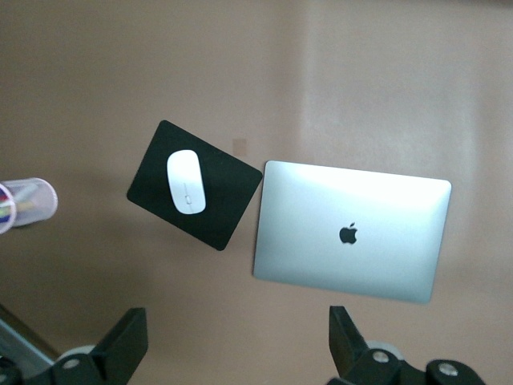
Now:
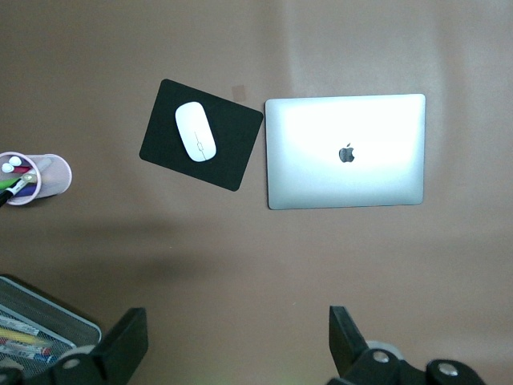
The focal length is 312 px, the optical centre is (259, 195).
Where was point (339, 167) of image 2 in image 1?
[338, 247]
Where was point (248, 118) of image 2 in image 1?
[246, 176]
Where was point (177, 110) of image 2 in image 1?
[170, 156]
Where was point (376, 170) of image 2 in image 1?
[380, 257]
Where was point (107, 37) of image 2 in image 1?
[110, 68]
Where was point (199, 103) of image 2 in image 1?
[194, 153]
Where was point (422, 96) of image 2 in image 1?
[448, 183]
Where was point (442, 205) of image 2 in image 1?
[451, 309]
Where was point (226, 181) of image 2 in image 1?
[212, 239]
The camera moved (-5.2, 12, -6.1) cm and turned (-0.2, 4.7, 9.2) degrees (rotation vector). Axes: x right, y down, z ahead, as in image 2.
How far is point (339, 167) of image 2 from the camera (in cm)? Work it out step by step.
Match in image 1: (338, 247)
Lens distortion: small
Corrected for the turn = (338, 247) rotated by (0.2, -4.7, -9.2) degrees = (318, 234)
Disparity in y = 234 − 167 = 67 px
Pixels from centre = 234 − 195 = 39 px
Depth = (focal length × move down − pixels from centre × move ahead) ÷ disparity = (312 × 12 − 39 × (-6.1)) ÷ 67 = (3744 − (-237.9)) ÷ 67 = 3981.9 ÷ 67 = 59.4 cm
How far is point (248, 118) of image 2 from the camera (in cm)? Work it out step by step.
Match in image 1: (246, 176)
Lens distortion: small
Corrected for the turn = (246, 176) rotated by (0.2, -4.7, -9.2) degrees = (217, 179)
Disparity in y = 179 − 118 = 61 px
Pixels from centre = 179 − 195 = -16 px
Depth = (focal length × move down − pixels from centre × move ahead) ÷ disparity = (312 × 12 − (-16) × (-6.1)) ÷ 61 = (3744 − 97.6) ÷ 61 = 3646.4 ÷ 61 = 59.8 cm
